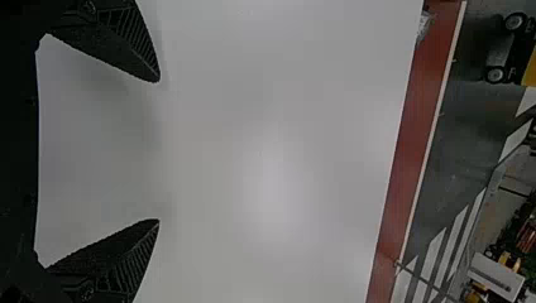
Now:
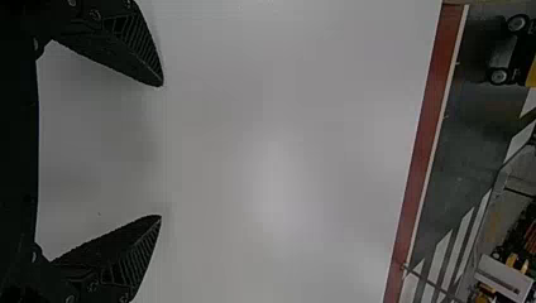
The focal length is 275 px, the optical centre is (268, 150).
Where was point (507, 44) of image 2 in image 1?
[504, 43]
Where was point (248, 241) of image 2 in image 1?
[215, 227]
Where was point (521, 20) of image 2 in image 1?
[518, 19]
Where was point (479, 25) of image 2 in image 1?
[477, 23]
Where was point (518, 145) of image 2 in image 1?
[513, 145]
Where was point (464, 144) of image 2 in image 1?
[459, 142]
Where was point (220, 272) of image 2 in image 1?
[185, 258]
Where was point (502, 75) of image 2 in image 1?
[498, 73]
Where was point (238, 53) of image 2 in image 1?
[197, 24]
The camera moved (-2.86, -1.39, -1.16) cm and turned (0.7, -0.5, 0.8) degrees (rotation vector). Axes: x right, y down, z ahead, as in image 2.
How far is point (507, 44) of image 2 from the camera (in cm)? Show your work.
Match in image 1: (504, 43)
Lens distortion: small
Without the rotation = (504, 43) rotated by (-0.7, 0.5, -0.8) degrees = (506, 43)
Disparity in x = 506 - 507 = -1 px, too small to triangulate
Depth by eye ≈ 326.9 cm
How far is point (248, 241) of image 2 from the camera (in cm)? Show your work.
Match in image 1: (215, 227)
Lens distortion: small
Without the rotation = (215, 227) rotated by (-0.7, 0.5, -0.8) degrees = (218, 231)
Disparity in x = 218 - 248 = -30 px
Pixels from centre = 218 - 268 = -50 px
Depth = (focal length * move right - pixels from centre * move ahead) / disparity = (275 * (-2.86) - (-50) * (-1.16)) / (-30) = (-786.5 - 58) / (-30) = -844.5 / (-30) = 28.1 cm
